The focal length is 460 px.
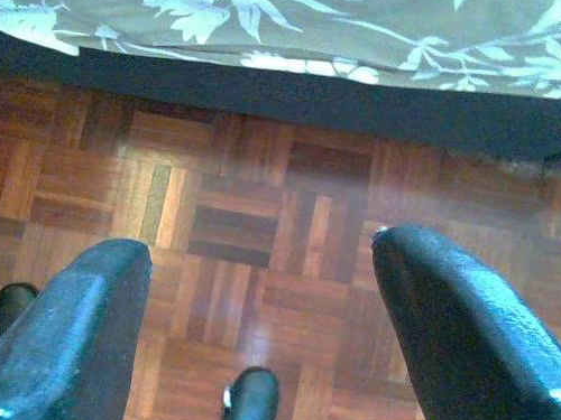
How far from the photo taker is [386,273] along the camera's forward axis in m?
0.100

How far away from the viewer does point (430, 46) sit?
0.424m

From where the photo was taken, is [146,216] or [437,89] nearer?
[437,89]

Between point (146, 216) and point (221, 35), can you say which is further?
point (146, 216)

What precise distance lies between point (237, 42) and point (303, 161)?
0.280 m

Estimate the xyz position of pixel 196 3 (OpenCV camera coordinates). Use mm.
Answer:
(-77, -189, 413)

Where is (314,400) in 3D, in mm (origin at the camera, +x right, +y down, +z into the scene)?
(50, 286, 670)

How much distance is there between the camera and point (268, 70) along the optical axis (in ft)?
1.654

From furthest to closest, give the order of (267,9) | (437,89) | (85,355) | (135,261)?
1. (437,89)
2. (267,9)
3. (135,261)
4. (85,355)

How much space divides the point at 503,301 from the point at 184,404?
68.0 centimetres

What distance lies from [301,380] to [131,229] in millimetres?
348

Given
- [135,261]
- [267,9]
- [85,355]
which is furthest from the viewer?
[267,9]

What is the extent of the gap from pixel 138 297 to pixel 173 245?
0.618m

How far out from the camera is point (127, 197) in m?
0.698

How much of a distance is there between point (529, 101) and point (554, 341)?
1.668 feet

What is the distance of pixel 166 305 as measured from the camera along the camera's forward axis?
26.79 inches

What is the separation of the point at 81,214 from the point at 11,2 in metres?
0.334

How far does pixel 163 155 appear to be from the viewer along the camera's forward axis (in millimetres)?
706

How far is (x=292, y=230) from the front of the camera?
699 millimetres

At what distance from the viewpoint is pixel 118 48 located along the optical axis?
1.619ft

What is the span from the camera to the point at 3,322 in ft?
2.086

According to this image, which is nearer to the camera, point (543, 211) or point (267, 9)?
point (267, 9)

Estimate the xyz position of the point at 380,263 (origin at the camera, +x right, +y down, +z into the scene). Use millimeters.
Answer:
(22, 12, 103)
